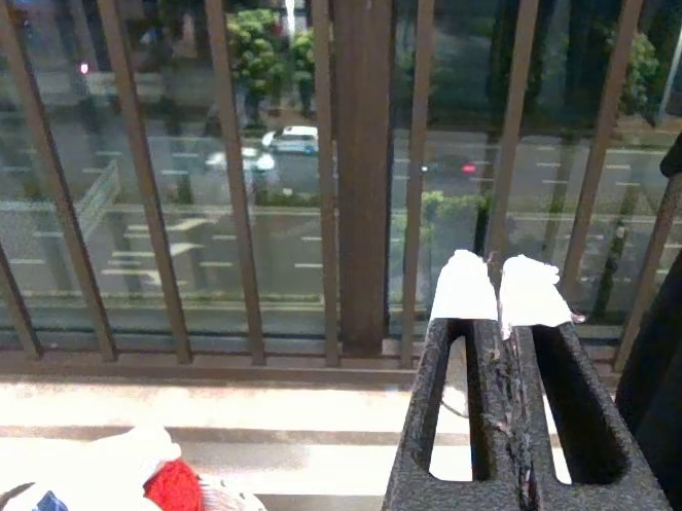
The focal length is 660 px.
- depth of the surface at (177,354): 1.232 meters
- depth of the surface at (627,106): 0.904 meters
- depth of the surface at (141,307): 1.210 meters
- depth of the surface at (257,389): 1.194 meters
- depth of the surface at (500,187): 0.978 meters
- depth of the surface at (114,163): 1.040 meters
